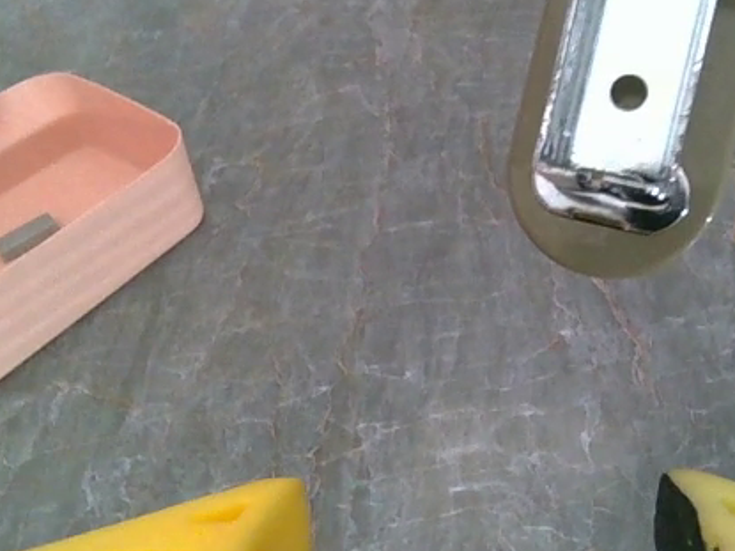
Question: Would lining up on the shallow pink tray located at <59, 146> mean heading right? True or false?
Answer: False.

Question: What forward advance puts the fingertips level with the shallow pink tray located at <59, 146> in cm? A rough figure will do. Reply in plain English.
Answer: In the pointing direction, the distance still to close between the jaws and the shallow pink tray located at <59, 146> is 29 centimeters.

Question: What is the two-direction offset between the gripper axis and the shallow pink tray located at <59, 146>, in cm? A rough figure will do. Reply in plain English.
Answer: To line the gripper up with the shallow pink tray located at <59, 146> in its own frame, it should move 23 centimeters to the left and 4 centimeters down.

